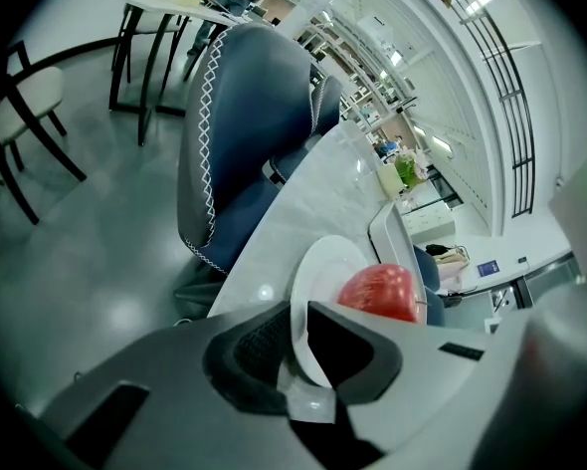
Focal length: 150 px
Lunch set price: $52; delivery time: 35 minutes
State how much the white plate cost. Can't tell from the photo
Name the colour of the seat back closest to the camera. Dark blue
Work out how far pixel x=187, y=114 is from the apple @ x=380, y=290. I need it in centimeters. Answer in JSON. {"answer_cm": 23.1}
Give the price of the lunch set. $52
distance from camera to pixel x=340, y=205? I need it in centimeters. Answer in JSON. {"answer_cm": 21.6}
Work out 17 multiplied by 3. 51
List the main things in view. A gripper, a plate, a red apple, a tray, a table, several chairs and a plant are in view.
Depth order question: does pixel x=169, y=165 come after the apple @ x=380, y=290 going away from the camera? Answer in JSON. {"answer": true}
